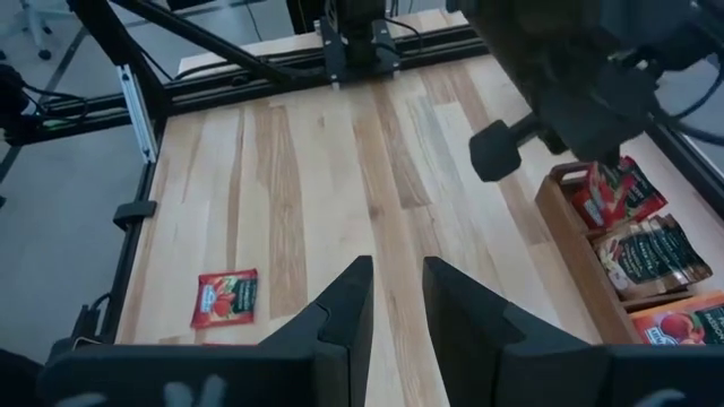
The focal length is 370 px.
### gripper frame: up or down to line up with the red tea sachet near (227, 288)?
down

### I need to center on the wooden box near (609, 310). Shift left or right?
right

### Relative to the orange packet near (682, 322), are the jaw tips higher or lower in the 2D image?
higher

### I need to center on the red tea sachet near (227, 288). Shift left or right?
left

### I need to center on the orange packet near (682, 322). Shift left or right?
right

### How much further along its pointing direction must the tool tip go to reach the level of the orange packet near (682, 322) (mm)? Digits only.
163

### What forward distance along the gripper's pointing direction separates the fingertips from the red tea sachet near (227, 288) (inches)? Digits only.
11.0

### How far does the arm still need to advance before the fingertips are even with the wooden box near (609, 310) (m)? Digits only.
0.196

